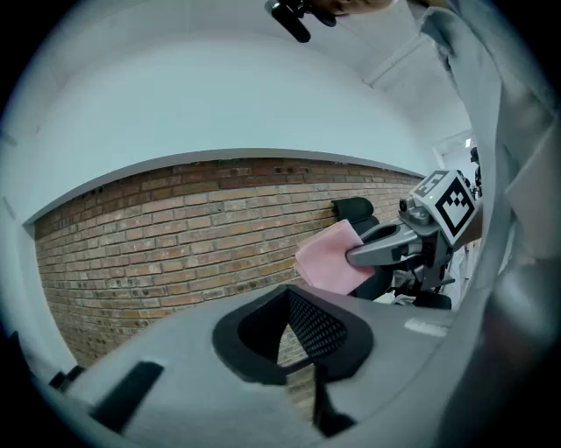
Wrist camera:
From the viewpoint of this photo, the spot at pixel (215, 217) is 60.0 centimetres away.
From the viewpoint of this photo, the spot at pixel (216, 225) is 60.1 centimetres away.
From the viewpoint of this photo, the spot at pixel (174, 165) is 54.1 centimetres away.
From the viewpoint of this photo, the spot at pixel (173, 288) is 49.7 centimetres away.
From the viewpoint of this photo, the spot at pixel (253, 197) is 67.2 centimetres away.
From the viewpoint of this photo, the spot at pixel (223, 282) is 58.6 centimetres away.
